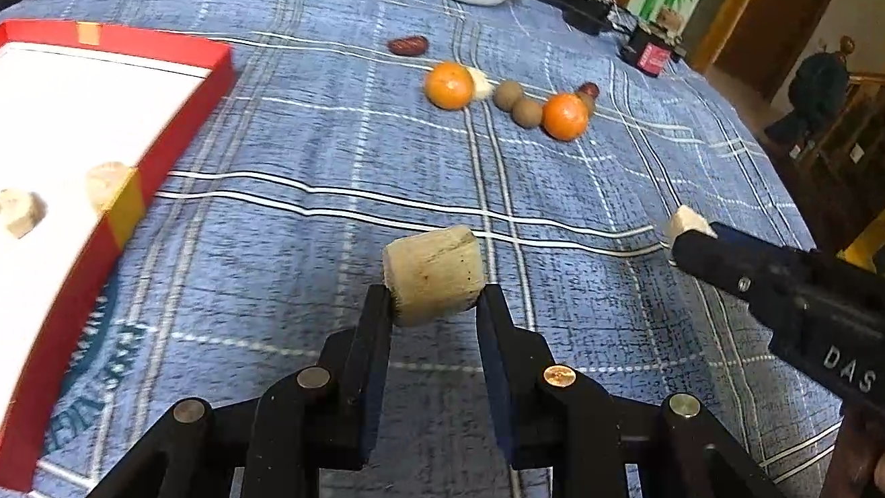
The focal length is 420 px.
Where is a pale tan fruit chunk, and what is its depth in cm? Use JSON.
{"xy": [434, 274], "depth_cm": 11.1}
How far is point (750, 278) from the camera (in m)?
0.118
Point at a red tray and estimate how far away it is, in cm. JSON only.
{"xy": [175, 133], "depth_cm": 17.8}
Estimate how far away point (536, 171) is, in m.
0.255
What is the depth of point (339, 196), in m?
0.201
